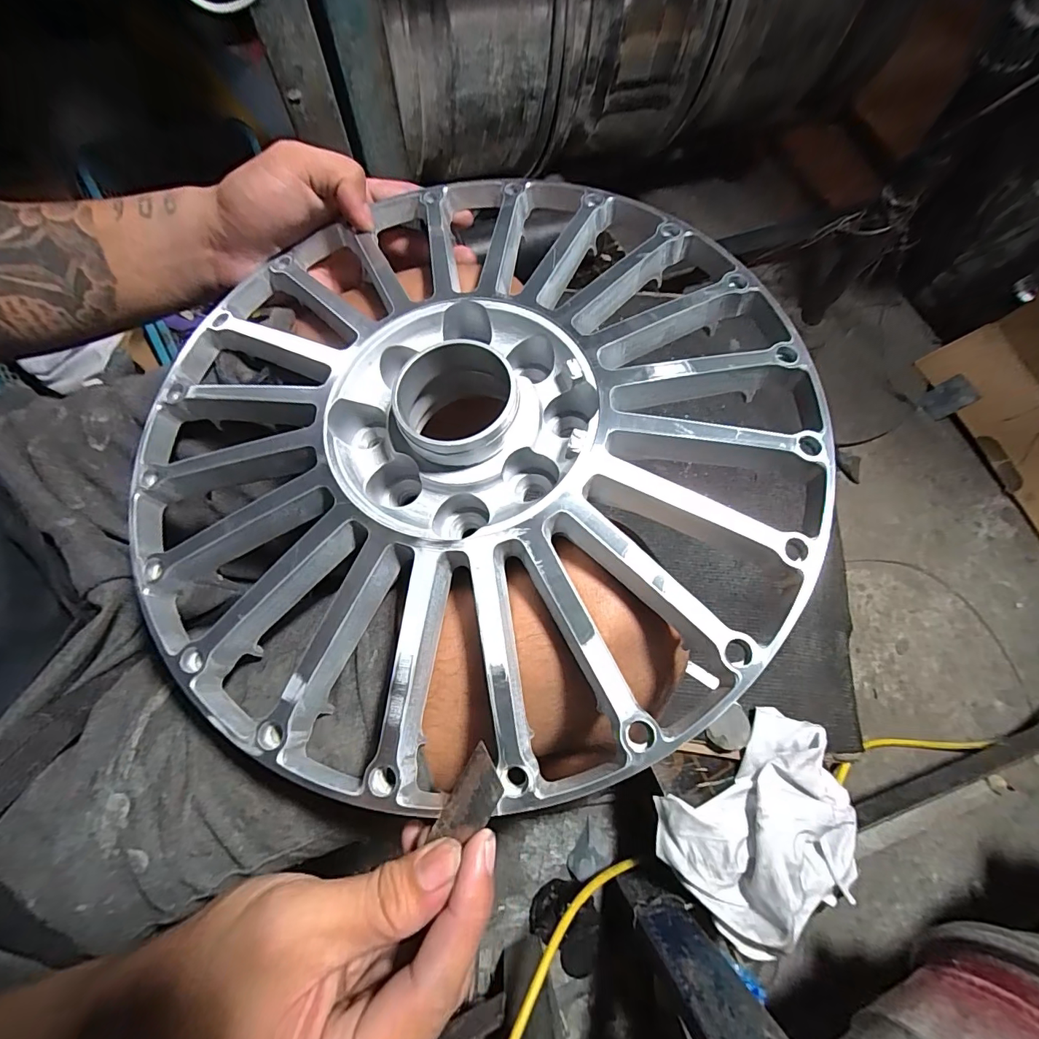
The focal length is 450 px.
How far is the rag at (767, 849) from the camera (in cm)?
45.2
